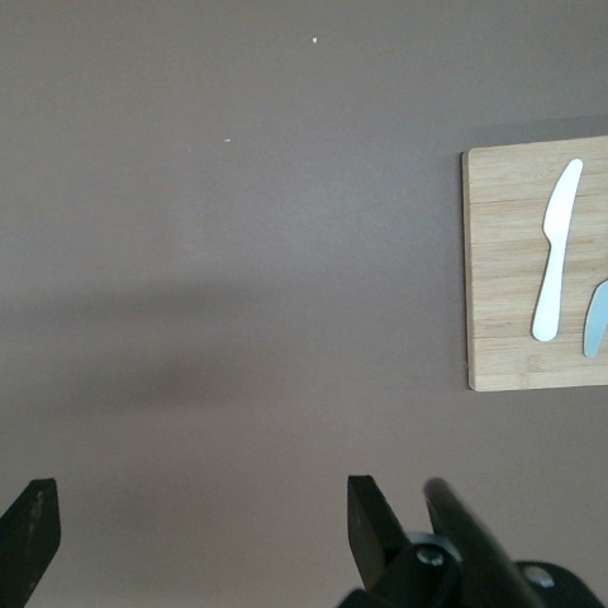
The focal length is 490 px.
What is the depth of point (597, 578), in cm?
51.2
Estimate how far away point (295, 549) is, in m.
0.529
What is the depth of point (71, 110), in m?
0.494
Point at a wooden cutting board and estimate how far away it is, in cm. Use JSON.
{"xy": [508, 180], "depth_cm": 46.1}
